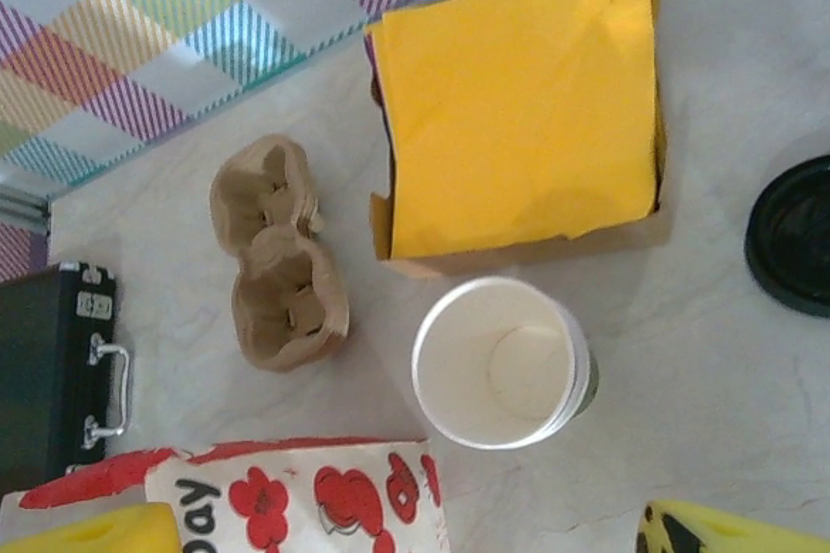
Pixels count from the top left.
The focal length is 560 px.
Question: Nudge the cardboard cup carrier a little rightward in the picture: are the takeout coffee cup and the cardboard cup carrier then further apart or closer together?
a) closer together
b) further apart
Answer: a) closer together

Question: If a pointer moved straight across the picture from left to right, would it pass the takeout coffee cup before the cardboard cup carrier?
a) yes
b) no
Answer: b) no

